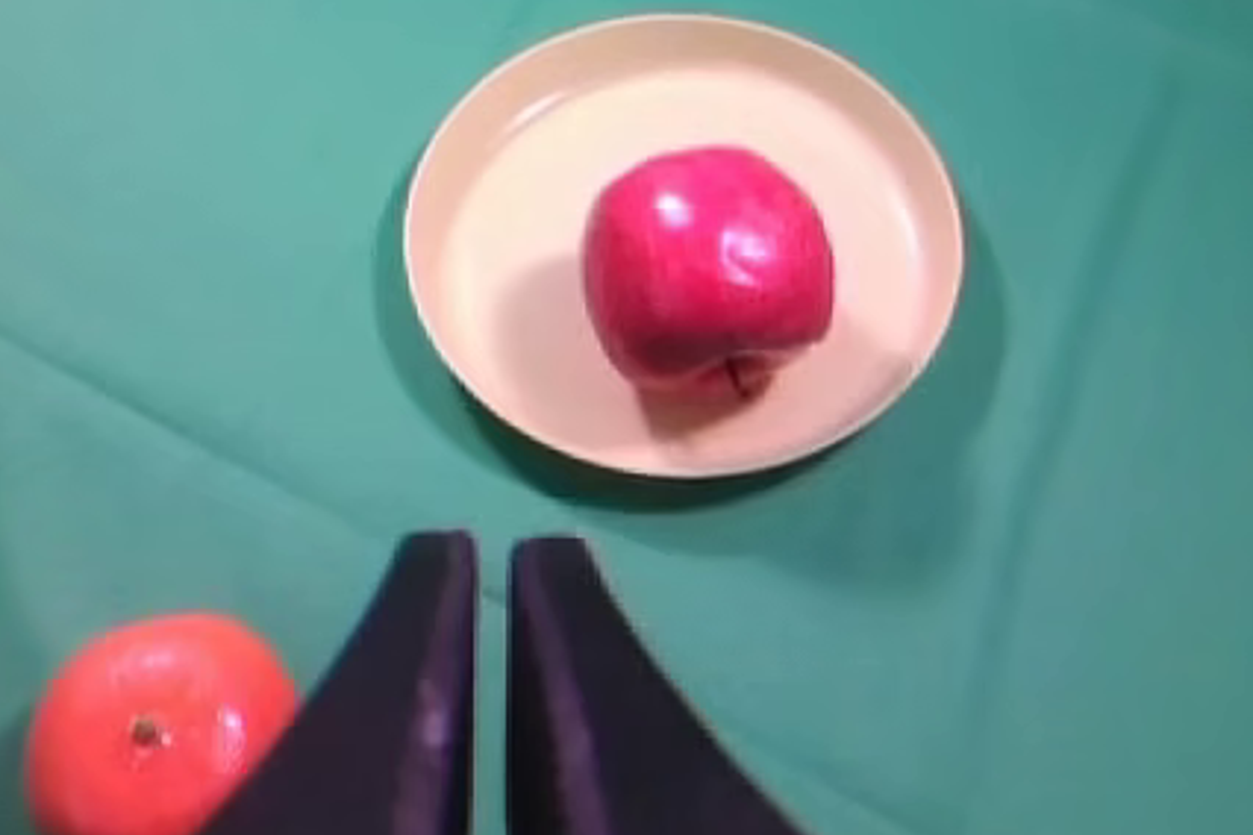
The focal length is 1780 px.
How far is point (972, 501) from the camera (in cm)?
48.6
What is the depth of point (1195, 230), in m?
0.527
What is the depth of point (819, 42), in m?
0.565
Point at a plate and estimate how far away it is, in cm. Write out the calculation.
Location: (604, 95)
Opposite edges: (407, 246), (963, 246)
Size in pixels = 963 - 407 = 556 px
Physical size ≈ 15.8 cm
Distance = focal length * physical size / size in pixels = 1780 * 15.8 / 556 = 50.6 cm
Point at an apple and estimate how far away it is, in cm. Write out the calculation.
Location: (707, 263)
Opposite edges: (583, 270), (833, 270)
Size in pixels = 833 - 583 = 250 px
Physical size ≈ 6.4 cm
Distance = focal length * physical size / size in pixels = 1780 * 6.4 / 250 = 45.6 cm
